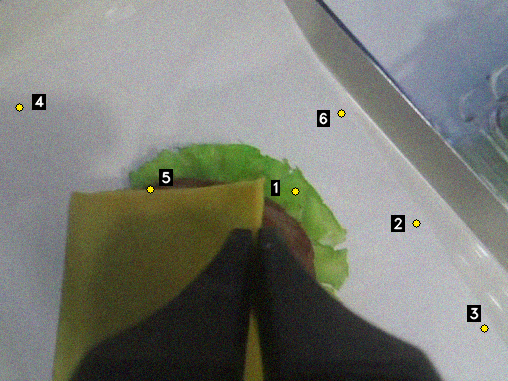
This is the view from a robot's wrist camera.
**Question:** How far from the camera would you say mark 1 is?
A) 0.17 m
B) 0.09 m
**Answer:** A

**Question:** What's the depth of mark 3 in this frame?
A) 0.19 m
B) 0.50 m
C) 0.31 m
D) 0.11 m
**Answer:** A

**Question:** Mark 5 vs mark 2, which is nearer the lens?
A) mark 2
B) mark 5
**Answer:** B

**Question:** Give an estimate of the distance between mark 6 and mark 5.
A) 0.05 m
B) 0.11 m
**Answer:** B

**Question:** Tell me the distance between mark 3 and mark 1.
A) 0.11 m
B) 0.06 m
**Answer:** A

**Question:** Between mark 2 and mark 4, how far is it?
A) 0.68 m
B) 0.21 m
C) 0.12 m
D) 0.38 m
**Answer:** B

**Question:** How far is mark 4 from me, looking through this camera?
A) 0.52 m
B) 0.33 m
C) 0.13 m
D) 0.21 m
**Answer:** D

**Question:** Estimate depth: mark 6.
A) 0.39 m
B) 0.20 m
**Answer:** B

